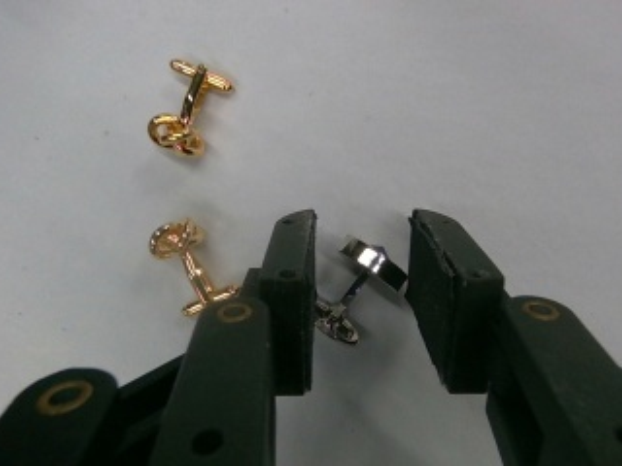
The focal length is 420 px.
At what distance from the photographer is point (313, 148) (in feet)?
0.38

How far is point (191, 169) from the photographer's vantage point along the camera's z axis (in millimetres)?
119

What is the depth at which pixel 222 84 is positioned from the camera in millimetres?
116

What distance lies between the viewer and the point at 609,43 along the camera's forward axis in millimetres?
106

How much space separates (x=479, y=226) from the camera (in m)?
0.11

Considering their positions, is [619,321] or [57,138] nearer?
[619,321]

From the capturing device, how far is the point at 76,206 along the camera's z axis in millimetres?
123

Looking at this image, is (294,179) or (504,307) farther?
(294,179)

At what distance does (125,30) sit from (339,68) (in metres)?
0.06

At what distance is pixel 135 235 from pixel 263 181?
3.9cm

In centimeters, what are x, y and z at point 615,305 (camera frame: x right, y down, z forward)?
(7.9, 1.9, 10.4)

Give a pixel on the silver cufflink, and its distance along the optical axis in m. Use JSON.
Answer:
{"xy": [366, 266], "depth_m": 0.108}

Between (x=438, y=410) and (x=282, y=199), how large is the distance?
0.231 feet

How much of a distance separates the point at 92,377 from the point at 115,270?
64 mm

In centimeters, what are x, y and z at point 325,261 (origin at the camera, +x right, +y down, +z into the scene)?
(0.4, 0.8, 11.4)

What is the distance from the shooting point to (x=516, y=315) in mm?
66

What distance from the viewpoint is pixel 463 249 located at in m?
0.08

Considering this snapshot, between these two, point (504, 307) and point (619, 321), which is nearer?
point (504, 307)
